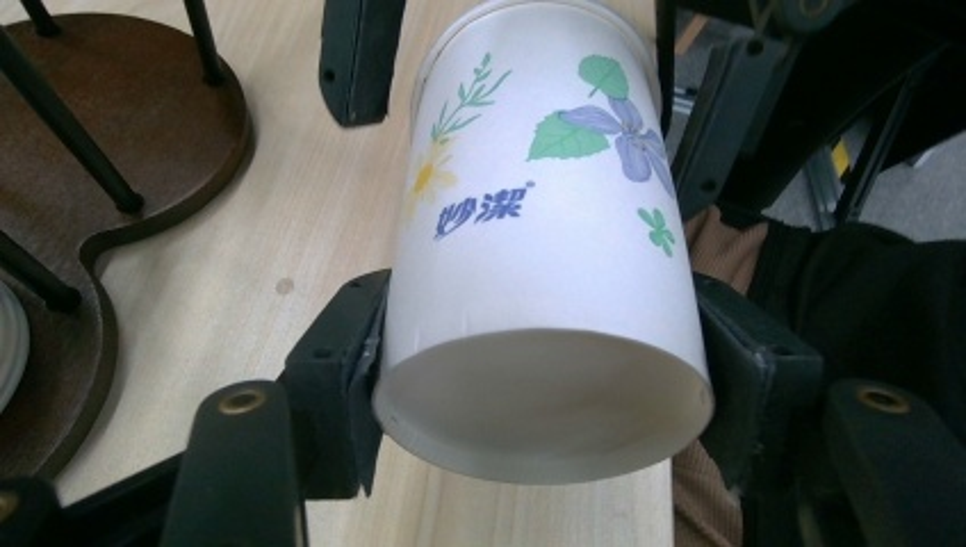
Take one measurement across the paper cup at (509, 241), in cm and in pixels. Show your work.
Actual span ≈ 4.4 cm
Endpoints: (399, 241), (684, 241)
Span in the image = 684 - 399 = 285 px
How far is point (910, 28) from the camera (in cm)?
30.4
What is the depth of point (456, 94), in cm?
8.8
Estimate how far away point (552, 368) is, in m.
0.06
